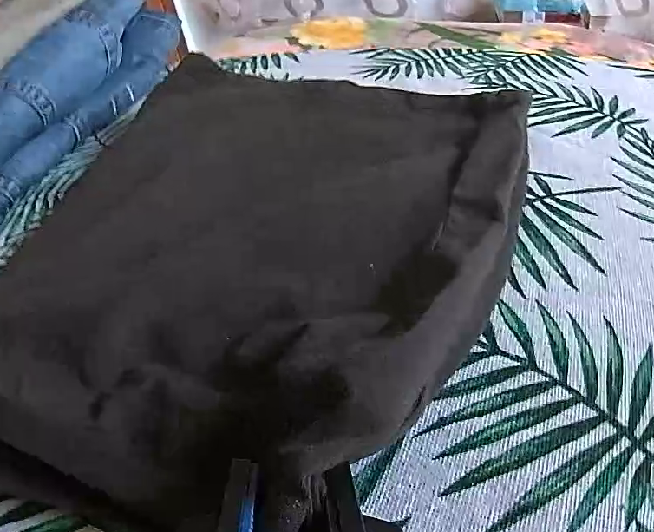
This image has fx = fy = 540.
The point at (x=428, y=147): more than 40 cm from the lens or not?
no
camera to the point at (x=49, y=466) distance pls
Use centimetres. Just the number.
15.2
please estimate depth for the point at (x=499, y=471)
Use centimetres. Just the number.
13.3
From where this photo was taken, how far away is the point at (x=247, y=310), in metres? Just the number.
0.182
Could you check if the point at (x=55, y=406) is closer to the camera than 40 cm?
yes
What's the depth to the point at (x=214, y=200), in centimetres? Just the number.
24.2
